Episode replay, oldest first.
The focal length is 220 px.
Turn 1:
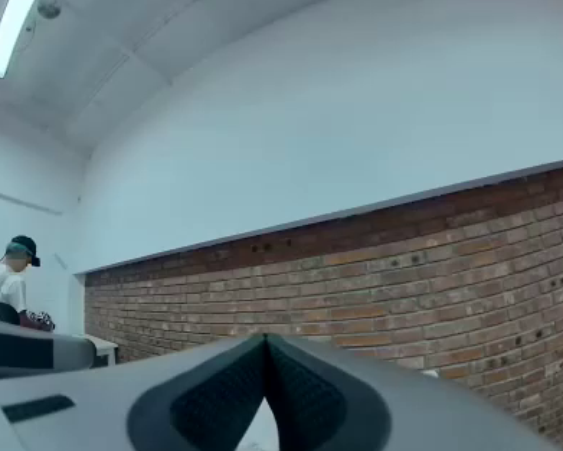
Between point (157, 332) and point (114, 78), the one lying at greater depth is point (114, 78).
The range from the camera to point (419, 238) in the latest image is three feet.
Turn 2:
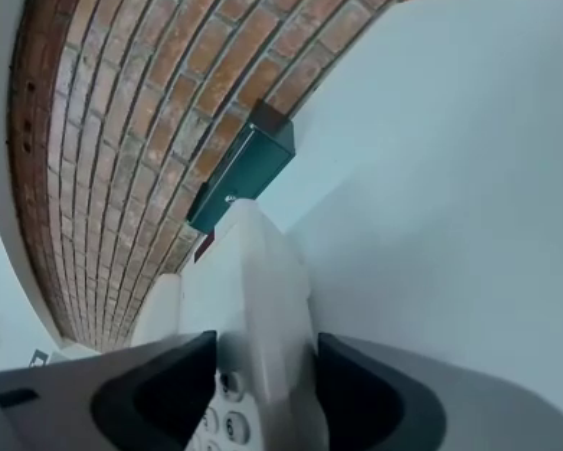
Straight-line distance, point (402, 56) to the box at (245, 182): one foot.
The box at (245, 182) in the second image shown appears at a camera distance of one foot.
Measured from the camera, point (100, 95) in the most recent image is one foot away.
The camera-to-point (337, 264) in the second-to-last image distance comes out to three feet.
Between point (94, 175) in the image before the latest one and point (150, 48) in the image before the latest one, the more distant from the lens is point (94, 175) in the image before the latest one.
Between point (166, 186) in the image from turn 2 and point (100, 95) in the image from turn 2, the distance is one foot.
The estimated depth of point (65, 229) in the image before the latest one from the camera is six feet.
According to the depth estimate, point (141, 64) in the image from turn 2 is one foot from the camera.
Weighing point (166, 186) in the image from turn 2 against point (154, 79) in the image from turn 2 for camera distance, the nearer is point (154, 79) in the image from turn 2.
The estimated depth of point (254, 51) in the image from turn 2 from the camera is one foot.
